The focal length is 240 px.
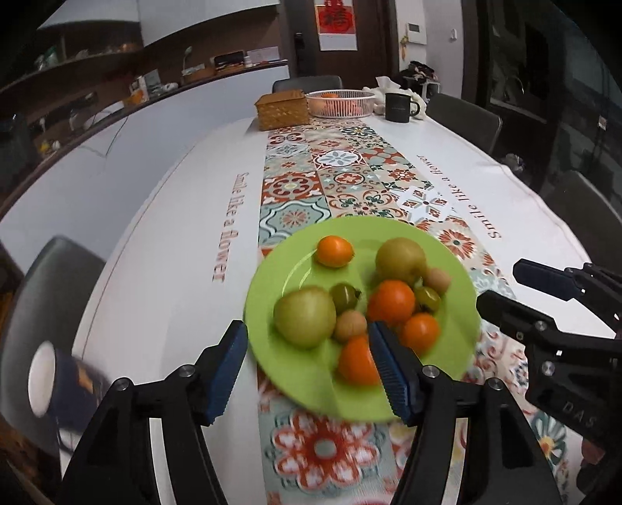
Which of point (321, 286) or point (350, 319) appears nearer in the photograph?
point (350, 319)

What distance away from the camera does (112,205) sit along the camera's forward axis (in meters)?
0.782

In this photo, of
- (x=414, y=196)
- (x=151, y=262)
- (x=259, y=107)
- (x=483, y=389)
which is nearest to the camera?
(x=483, y=389)

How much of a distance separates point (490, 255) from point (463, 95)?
1.768 m

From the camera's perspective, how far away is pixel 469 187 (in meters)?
0.353

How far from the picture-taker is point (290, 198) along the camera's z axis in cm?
35.8

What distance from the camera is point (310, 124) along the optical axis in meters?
0.652

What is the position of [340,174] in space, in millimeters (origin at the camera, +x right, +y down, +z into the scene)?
(56, -158, 399)

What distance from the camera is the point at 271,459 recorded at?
0.135m

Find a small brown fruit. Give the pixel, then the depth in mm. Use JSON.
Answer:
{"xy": [438, 278], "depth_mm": 194}

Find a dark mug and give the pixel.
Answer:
(58, 375)

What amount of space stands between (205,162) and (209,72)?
1445 mm

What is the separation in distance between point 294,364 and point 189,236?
0.837ft

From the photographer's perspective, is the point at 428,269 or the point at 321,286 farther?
the point at 321,286

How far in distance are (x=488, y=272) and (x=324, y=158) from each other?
367 millimetres

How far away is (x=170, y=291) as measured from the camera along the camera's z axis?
25.7 cm

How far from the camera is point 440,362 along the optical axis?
0.159m

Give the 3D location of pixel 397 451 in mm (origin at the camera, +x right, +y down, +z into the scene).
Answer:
(67, 140, 129)

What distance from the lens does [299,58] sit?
1496 mm

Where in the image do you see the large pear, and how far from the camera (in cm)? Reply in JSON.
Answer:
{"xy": [400, 261], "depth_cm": 19.5}

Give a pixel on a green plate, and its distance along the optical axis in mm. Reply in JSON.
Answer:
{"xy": [307, 385], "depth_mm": 160}
